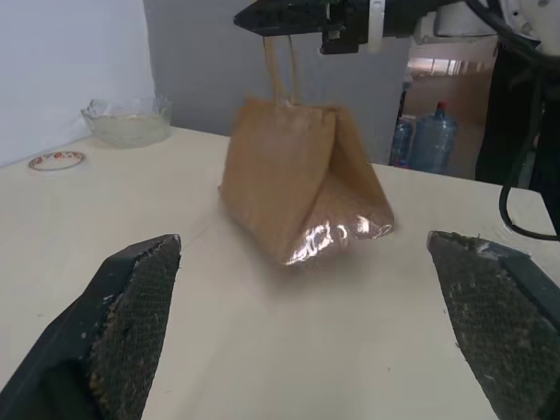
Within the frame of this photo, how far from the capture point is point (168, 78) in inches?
31.64

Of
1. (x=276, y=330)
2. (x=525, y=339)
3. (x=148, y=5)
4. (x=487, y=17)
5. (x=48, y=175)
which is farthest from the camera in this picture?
(x=148, y=5)

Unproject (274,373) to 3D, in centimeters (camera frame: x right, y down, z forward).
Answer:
(-0.4, 12.0, 26.3)

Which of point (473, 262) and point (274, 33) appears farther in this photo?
point (274, 33)

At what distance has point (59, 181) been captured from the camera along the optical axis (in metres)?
0.546

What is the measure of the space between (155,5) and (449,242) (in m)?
0.840

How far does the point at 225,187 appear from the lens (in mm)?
407

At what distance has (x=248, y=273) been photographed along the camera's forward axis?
36.0 centimetres

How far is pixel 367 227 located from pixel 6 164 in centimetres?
60.8

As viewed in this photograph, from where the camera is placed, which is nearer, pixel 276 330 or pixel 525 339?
pixel 525 339

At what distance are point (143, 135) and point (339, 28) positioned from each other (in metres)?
0.510

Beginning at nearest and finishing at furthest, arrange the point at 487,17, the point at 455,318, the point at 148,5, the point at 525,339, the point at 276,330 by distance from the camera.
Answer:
the point at 525,339
the point at 455,318
the point at 487,17
the point at 276,330
the point at 148,5

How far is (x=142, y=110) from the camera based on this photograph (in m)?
0.783

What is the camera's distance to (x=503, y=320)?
0.071 m

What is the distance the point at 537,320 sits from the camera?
0.206 feet

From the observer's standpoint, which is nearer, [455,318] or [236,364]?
[455,318]

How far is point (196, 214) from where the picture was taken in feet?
1.508

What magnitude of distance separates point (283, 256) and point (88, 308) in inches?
9.60

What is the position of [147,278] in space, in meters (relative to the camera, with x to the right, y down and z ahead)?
(-0.029, 0.015, 0.079)

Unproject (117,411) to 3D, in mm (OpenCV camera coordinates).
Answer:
(-29, 36, 63)

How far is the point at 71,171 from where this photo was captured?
0.580 metres

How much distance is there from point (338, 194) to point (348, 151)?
3.9cm
